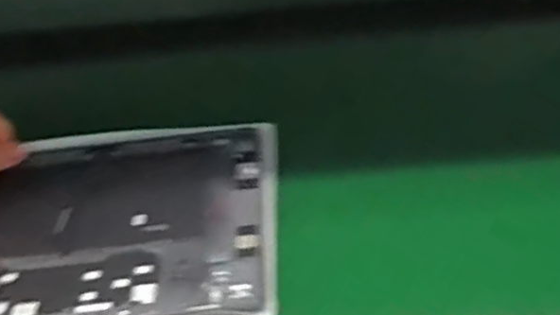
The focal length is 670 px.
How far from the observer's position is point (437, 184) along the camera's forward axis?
0.54m

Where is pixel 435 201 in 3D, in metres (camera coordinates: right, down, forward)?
(0.127, 0.036, 0.542)

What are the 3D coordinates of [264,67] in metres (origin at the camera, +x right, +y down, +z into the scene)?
(-0.016, -0.095, 0.702)

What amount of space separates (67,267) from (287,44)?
0.34m

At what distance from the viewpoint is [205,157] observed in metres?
0.52

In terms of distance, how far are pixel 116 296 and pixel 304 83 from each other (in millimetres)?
340

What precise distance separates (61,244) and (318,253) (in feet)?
0.67

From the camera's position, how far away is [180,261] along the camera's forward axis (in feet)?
1.49

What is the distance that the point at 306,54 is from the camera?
0.70 metres

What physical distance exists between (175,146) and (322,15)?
0.24m

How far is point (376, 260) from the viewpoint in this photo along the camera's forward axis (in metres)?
0.55

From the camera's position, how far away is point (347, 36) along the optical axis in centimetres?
68.8

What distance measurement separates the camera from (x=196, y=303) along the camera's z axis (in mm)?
430

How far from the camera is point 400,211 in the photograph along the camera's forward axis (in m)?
0.55

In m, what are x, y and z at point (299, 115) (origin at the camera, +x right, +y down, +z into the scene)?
(0.021, -0.045, 0.715)

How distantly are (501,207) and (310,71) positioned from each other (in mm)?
262

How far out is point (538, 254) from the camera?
0.51 metres
